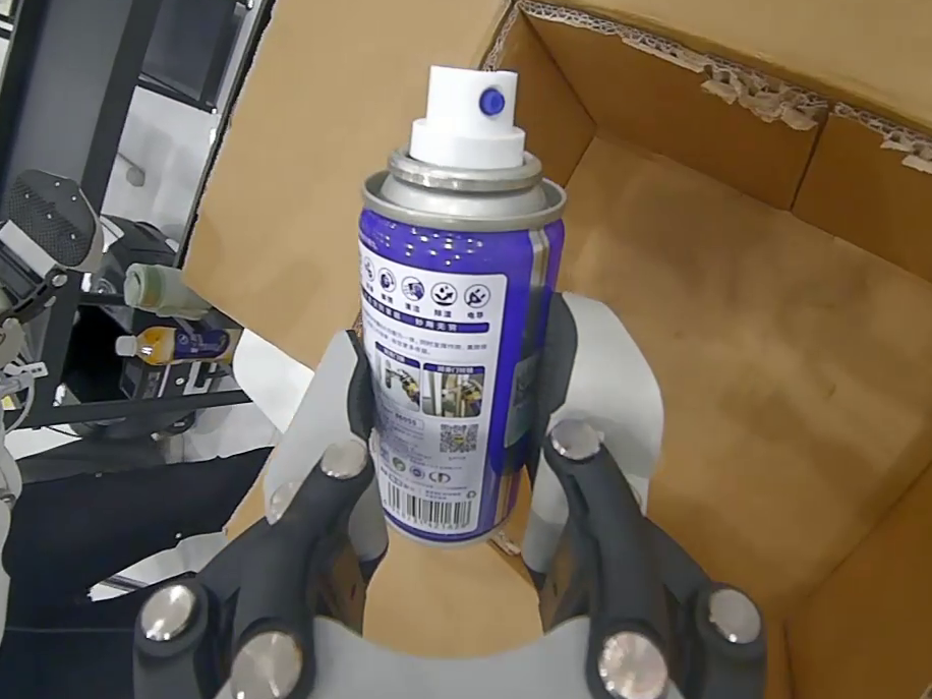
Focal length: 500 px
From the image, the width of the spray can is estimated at 39 millimetres.
